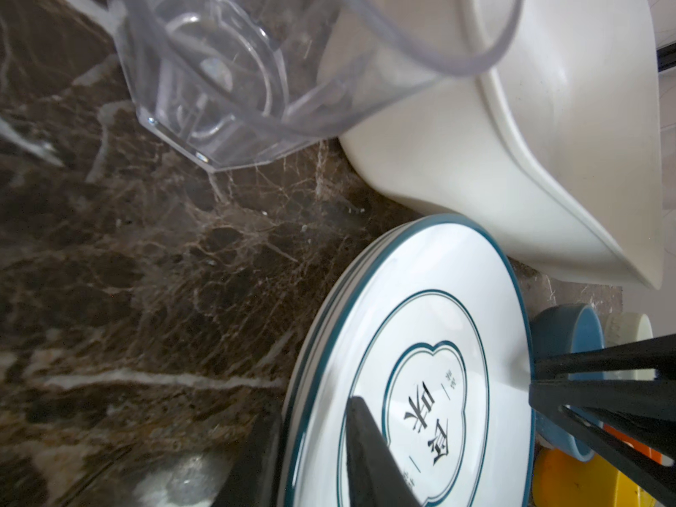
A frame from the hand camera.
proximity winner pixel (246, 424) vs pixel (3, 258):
pixel (3, 258)
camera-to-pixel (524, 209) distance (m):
0.14
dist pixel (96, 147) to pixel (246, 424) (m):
0.11
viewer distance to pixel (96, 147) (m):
0.08
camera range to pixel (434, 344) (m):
0.16
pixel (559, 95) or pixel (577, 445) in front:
pixel (577, 445)
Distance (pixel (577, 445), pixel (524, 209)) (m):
0.20
